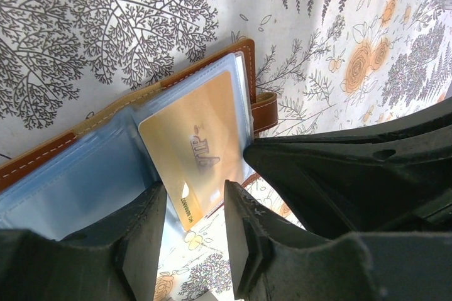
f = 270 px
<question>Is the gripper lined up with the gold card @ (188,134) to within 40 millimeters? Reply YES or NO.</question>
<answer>YES</answer>
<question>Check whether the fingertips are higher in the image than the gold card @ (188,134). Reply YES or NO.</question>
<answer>NO.</answer>
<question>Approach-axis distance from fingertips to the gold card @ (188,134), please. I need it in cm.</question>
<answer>The remaining forward travel before the fingers are even with the gold card @ (188,134) is 1.2 centimeters.</answer>
